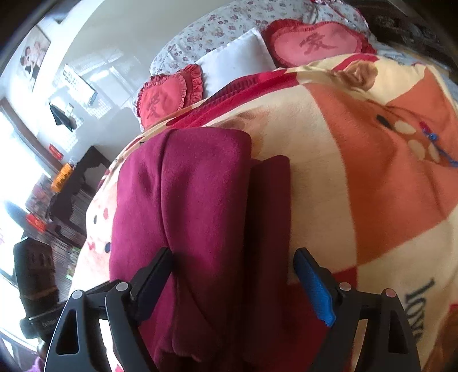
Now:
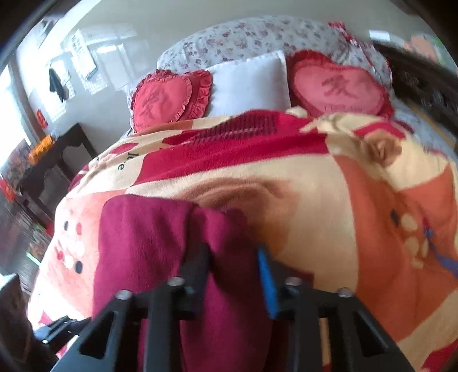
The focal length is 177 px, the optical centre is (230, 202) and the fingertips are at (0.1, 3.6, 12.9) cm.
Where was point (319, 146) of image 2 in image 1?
[290, 82]
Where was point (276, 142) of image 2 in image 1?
[251, 90]
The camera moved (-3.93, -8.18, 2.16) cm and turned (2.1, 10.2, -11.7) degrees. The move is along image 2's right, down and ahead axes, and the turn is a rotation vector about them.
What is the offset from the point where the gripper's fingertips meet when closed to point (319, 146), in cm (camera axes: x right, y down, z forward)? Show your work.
In image 1: (290, 82)
Lens distortion: too large to triangulate
Estimated depth ≈ 22.4 cm
Right of the camera ≈ 12.8 cm
Down from the camera ≈ -8.1 cm
Offset = (right, down, depth) - fingertips = (12.8, -8.1, 22.4) - (0.1, 3.6, 12.9) = (12.7, -11.7, 9.5) cm
Between the fingers? no
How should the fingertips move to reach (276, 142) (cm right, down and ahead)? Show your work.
In image 1: (251, 90)
Lens distortion: too large to triangulate
Estimated depth ≈ 23.1 cm
Right of the camera ≈ 6.3 cm
Down from the camera ≈ -8.3 cm
Offset = (right, down, depth) - fingertips = (6.3, -8.3, 23.1) - (0.1, 3.6, 12.9) = (6.2, -11.9, 10.2) cm
Between the fingers? no
